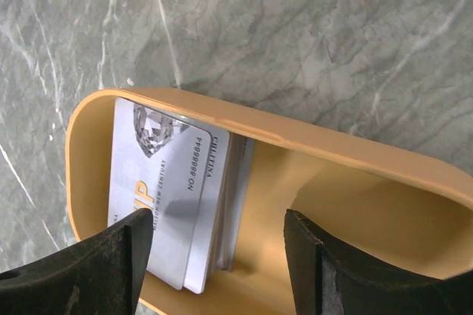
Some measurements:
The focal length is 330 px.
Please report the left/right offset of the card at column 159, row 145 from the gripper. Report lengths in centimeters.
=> Left 2.6 cm.
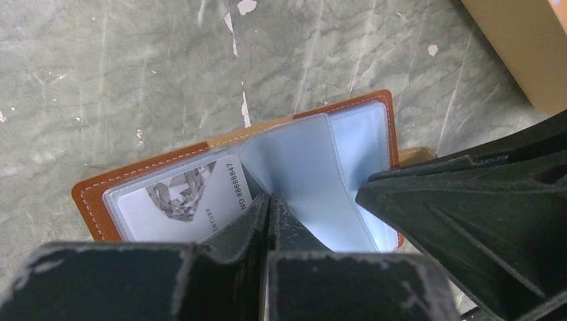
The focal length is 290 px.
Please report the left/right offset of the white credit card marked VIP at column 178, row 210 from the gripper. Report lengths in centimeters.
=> Left 4.0 cm.
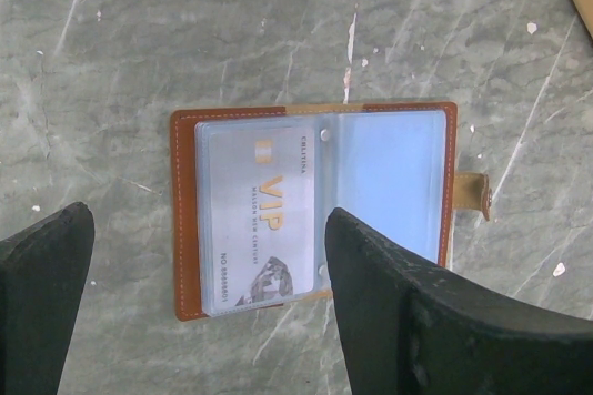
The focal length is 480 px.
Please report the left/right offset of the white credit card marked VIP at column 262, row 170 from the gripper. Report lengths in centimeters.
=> Right 2.2 cm.
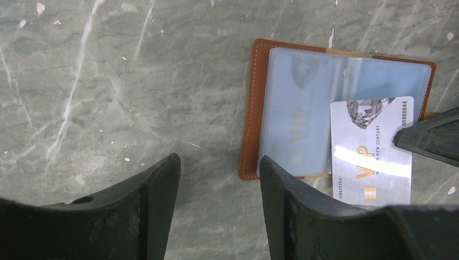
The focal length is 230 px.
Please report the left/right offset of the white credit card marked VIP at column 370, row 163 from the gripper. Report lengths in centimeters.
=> Right 11.7 cm.
